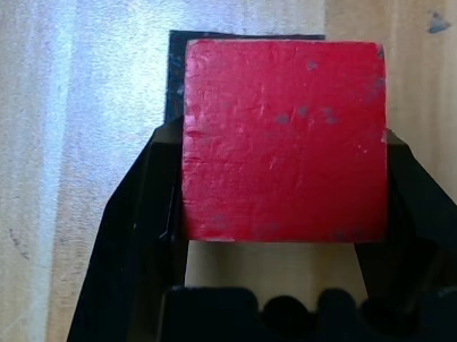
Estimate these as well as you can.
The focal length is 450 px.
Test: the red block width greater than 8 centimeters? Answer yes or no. No.
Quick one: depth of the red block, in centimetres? 8.9 centimeters.
